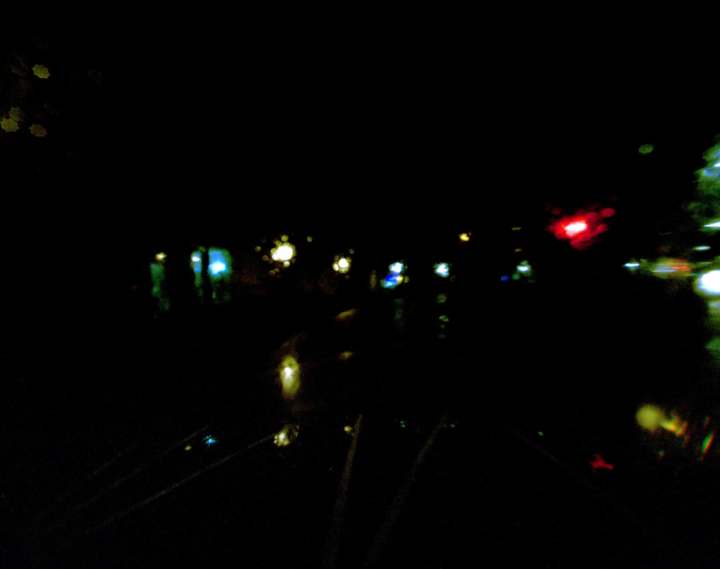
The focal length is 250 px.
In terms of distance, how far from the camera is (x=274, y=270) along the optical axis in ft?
60.2

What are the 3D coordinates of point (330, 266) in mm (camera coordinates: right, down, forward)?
(-3200, -2179, 26263)

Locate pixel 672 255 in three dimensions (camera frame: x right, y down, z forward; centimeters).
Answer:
(5779, -586, 4705)

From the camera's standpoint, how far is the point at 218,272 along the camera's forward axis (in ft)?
46.2

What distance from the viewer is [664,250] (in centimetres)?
4546

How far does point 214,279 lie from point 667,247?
72499 mm

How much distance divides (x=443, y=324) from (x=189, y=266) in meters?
11.5

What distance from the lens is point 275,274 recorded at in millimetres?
18449

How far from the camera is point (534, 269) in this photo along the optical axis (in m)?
43.2

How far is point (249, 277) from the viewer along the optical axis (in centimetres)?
1621

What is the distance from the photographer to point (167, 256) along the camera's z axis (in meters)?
10.4

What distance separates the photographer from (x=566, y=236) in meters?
5.63

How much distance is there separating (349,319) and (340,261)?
15.7 m

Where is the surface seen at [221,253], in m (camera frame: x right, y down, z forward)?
(-7.81, -1.88, 14.16)

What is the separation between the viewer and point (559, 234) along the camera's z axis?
5.65 metres
